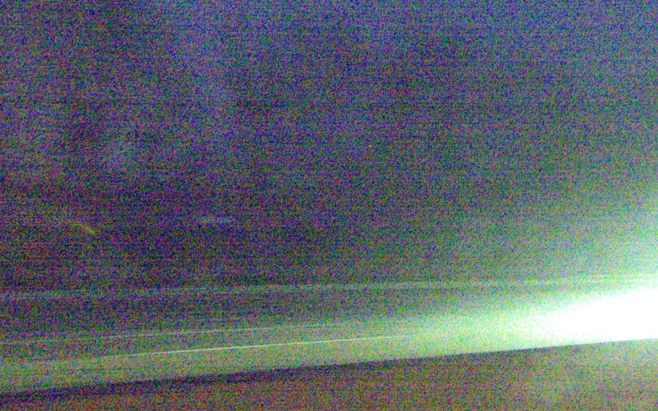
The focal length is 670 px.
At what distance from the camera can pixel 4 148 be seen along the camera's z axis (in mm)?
34560

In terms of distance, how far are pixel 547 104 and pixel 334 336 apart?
3847 centimetres

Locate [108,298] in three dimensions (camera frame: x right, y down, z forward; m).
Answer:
(-8.63, 3.57, 28.16)

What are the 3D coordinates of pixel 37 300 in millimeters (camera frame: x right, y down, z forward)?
(-10797, 3492, 27021)

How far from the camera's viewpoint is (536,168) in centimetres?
4932

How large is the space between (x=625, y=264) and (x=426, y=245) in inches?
590

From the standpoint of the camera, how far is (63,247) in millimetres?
31557

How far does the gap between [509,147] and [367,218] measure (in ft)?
44.5

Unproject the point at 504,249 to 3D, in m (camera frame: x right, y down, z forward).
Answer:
(11.03, 2.68, 40.91)

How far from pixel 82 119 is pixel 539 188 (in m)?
29.0

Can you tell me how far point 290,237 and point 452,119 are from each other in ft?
40.4

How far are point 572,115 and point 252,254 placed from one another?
25384 mm

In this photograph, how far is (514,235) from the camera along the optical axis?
43.1 m

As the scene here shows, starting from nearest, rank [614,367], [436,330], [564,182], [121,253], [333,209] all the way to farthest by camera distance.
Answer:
[614,367] → [436,330] → [121,253] → [333,209] → [564,182]

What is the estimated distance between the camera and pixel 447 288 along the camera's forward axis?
33.7 metres

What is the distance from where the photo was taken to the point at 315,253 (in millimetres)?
35173

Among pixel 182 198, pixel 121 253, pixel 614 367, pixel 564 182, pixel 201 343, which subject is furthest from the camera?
pixel 564 182

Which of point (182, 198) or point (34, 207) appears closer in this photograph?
point (34, 207)

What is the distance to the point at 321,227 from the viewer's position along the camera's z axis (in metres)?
36.7

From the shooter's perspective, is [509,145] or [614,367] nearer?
[614,367]

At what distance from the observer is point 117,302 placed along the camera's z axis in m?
28.0

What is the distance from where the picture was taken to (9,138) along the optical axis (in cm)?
3426

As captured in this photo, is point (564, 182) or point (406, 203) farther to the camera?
point (564, 182)
